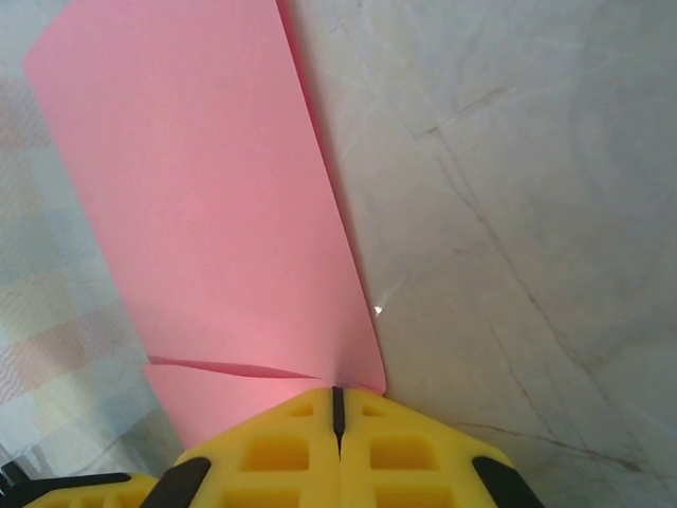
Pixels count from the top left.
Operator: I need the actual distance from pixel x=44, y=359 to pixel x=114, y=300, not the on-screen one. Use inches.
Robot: 5 inches
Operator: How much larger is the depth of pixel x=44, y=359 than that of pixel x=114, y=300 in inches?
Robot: 3 inches
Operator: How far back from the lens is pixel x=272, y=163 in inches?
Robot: 3 inches
